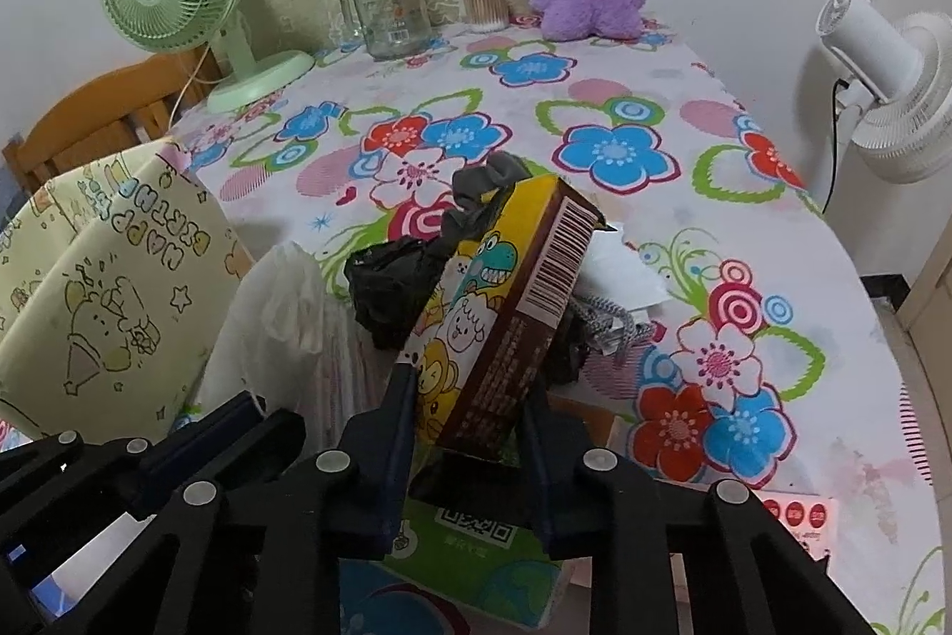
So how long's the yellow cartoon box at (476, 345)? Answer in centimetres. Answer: Judging from the image, the yellow cartoon box at (476, 345) is about 7.0 cm long.
